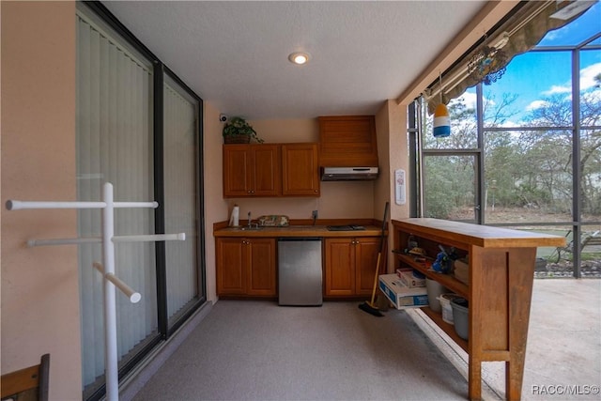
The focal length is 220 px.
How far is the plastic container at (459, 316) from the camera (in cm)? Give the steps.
Opposite edges: (459, 297), (463, 339)
Physical size ~ 29.6 cm
Size in pixels = sqrt((463 - 459)**2 + (339 - 297)**2) = 42 px
Depth = focal length * physical size / size in pixels = 220 * 29.6 / 42 = 155.0 cm
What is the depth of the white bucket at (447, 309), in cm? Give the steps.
Opposite edges: (448, 293), (447, 323)
Physical size ~ 22.7 cm
Size in pixels = sqrt((448 - 447)**2 + (323 - 293)**2) = 30 px
Depth = focal length * physical size / size in pixels = 220 * 22.7 / 30 = 166.5 cm
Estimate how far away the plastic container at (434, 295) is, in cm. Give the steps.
Opposite edges: (436, 280), (436, 312)
Physical size ~ 27.1 cm
Size in pixels = 312 - 280 = 32 px
Depth = focal length * physical size / size in pixels = 220 * 27.1 / 32 = 186.3 cm
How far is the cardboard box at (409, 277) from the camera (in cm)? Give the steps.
Opposite edges: (396, 270), (425, 287)
Physical size ~ 32.1 cm
Size in pixels = sqrt((425 - 396)**2 + (287 - 270)**2) = 34 px
Depth = focal length * physical size / size in pixels = 220 * 32.1 / 34 = 207.7 cm
